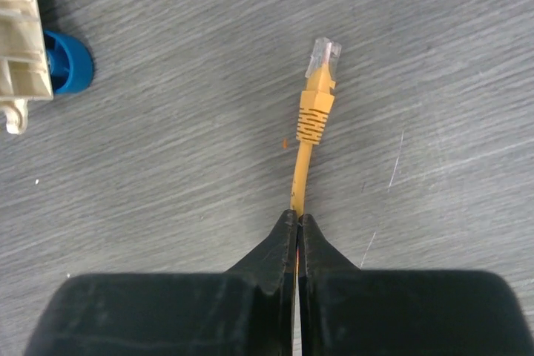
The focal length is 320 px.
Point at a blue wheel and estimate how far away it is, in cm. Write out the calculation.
Location: (67, 62)
Edge pixels: (66, 35), (75, 92)
Size in the image = sqrt((75 - 66)^2 + (92 - 35)^2) = 58 px
Physical size: about 2.5 cm
Distance = focal length * physical size / size in the image = 320 * 2.5 / 58 = 13.8 cm
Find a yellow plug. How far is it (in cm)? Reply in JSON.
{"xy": [317, 93], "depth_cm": 13.3}
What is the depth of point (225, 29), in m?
0.145
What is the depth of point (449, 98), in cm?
14.5
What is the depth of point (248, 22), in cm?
14.4
